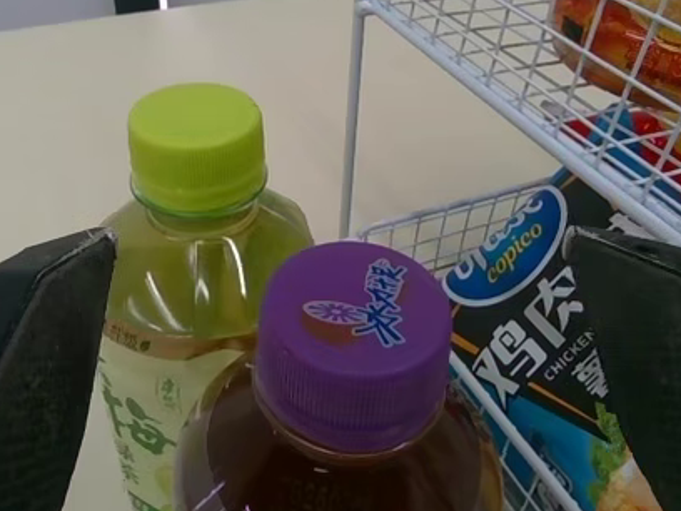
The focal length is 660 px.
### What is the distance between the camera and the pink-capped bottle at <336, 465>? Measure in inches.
About 3.9 in.

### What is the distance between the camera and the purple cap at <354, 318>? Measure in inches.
About 3.8 in.

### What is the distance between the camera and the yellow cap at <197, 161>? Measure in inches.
About 5.3 in.

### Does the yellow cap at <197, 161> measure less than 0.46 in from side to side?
No.

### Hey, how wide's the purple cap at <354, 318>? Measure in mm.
About 28 mm.

